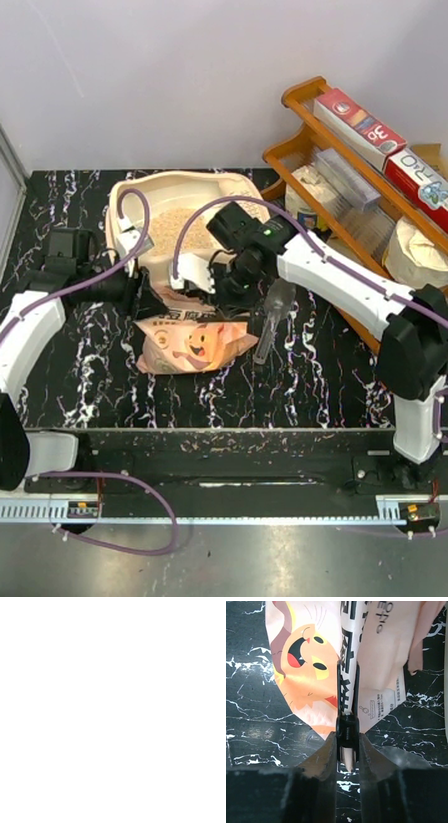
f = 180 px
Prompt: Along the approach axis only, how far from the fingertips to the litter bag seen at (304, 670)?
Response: Still 2.7 in.

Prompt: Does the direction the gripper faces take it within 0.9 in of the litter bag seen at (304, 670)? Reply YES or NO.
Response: NO

